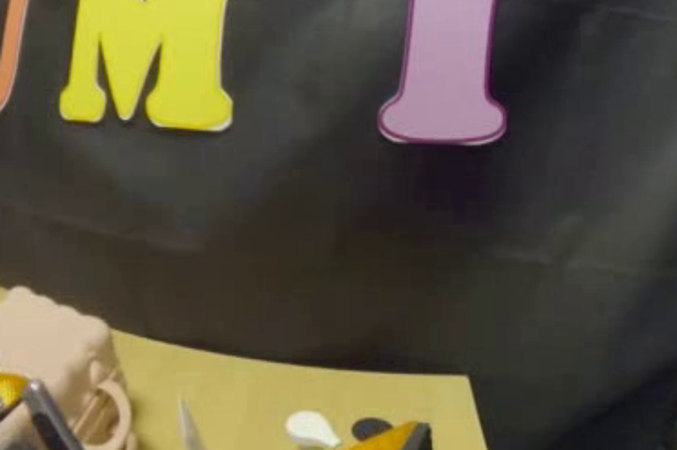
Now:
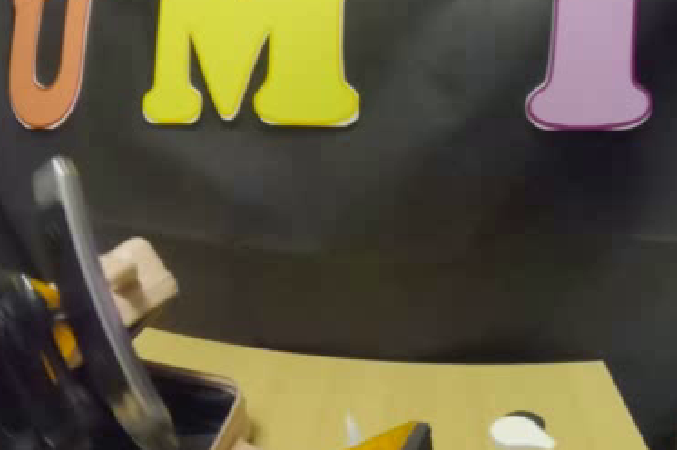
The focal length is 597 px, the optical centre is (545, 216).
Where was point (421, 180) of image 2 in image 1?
[286, 187]
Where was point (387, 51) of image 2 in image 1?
[259, 61]
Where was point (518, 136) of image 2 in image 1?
[374, 148]
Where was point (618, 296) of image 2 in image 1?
[477, 313]
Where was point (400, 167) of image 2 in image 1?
[266, 173]
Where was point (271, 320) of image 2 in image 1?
[152, 315]
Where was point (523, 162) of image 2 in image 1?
[380, 174]
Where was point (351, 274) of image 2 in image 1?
[222, 275]
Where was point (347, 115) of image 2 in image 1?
[222, 120]
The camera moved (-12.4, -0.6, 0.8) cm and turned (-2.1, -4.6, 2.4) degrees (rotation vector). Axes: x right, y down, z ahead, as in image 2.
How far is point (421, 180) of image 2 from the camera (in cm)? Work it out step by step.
Same point in image 1: (286, 187)
Lens distortion: too large to triangulate
Depth ~ 74.1 cm
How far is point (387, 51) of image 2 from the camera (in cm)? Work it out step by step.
Same point in image 1: (259, 61)
Lens distortion: too large to triangulate
Depth ~ 68.9 cm
